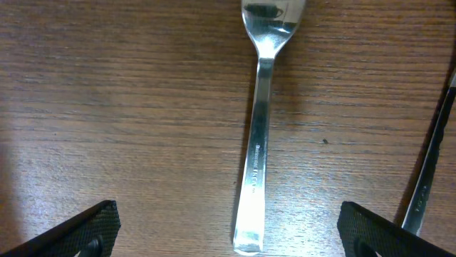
[request] Is the shiny utensil handle near [249, 232] outside the sphere of radius 0.11 m centered on the gripper fingertips?
(a) Yes
(b) No
[reply] (b)
[request] If the goal is clearance from the metal fork near [271, 16], is the correct sideways move for the gripper right or left?
(a) right
(b) left
[reply] (b)
[request] In the image, should the shiny utensil handle near [249, 232] move up or down to reach the metal fork near [271, 16]?
(a) up
(b) down
[reply] (a)
[request] camera-relative depth of the shiny utensil handle near [249, 232] versus the metal fork near [271, 16]: closer or farther?
(a) closer
(b) farther
[reply] (b)
